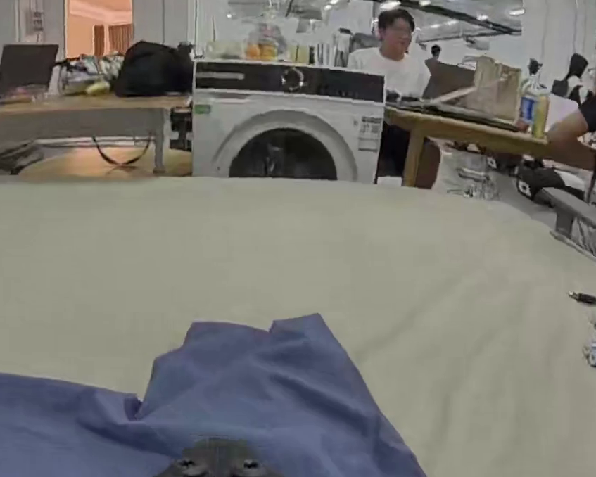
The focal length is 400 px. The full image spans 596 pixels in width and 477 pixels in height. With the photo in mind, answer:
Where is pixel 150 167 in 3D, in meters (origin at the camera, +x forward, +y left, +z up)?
(1.468, 0.566, 0.283)

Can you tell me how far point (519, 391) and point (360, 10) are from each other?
26.989 feet

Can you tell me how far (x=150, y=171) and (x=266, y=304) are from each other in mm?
1201

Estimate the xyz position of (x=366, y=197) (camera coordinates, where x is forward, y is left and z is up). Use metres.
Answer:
(0.868, -0.150, 0.089)

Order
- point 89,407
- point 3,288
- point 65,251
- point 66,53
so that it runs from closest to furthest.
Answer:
point 89,407, point 3,288, point 65,251, point 66,53

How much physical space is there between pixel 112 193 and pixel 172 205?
15.4 centimetres

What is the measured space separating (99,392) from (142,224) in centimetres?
37.4

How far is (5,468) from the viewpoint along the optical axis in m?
0.175

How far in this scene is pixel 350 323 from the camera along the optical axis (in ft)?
1.316

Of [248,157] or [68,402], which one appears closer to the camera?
[68,402]

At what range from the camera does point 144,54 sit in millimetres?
1031

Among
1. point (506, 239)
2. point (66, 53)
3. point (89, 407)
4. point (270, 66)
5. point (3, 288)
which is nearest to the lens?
point (89, 407)

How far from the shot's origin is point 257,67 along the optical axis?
1.120 m

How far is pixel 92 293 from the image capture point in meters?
0.387

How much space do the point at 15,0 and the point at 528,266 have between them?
642.3 centimetres

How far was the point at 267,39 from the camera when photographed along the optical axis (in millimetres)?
1312

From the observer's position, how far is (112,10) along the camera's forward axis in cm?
515.0

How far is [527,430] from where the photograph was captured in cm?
28.3

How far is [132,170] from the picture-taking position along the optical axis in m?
1.432

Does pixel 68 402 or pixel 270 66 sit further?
pixel 270 66

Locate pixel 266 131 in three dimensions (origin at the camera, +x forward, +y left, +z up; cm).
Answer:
(119.5, 8.9, 32.8)

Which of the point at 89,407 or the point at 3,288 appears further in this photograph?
the point at 3,288

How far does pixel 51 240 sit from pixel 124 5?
6272mm
